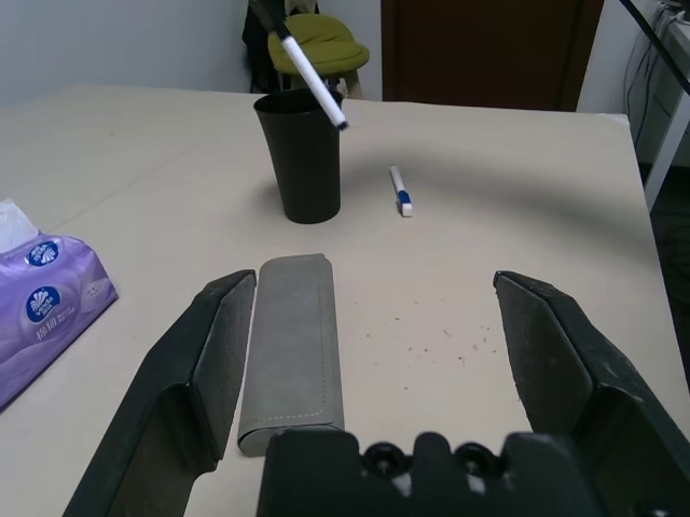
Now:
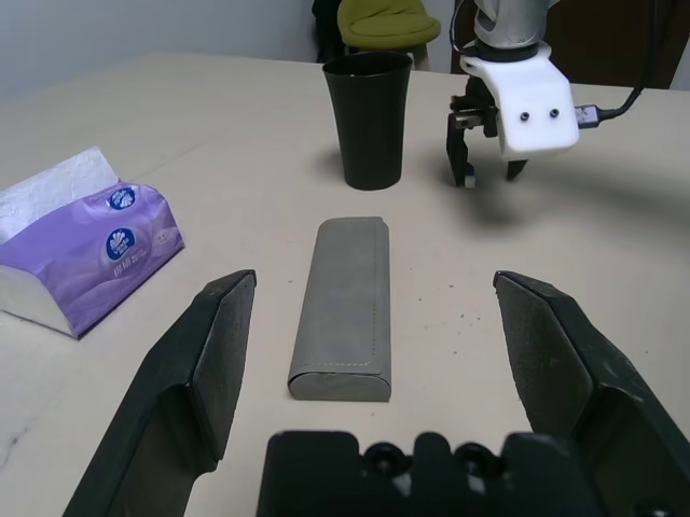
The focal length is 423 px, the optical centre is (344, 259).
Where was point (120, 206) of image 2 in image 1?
[41, 262]
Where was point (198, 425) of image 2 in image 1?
on the gripper
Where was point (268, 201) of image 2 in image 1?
[207, 242]
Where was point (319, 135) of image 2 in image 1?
[256, 168]
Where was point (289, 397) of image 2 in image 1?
[240, 456]
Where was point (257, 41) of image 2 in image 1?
[188, 70]
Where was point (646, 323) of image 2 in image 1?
hidden
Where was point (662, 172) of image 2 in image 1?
[581, 191]
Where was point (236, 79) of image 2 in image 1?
[167, 112]
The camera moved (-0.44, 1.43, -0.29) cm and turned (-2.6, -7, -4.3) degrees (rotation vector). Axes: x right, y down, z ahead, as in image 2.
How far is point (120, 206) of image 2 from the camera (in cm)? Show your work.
Same point in image 1: (41, 262)
Lens distortion: small
Corrected for the turn = (41, 262) rotated by (2.6, 7, 4.3) degrees = (114, 224)
Parallax in y = 224 - 206 = 18 px
Pixels from centre = 224 - 259 = -35 px
Depth = (focal length * move down - pixels from centre * move ahead) / parallax = (423 * 1.43 - (-35) * (-0.29)) / 18 = (604.89 - 10.15) / 18 = 594.74 / 18 = 33.0 cm
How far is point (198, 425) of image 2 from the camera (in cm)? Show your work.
Same point in image 1: it moves with the camera, so can't triangulate
Estimated depth: about 8.3 cm
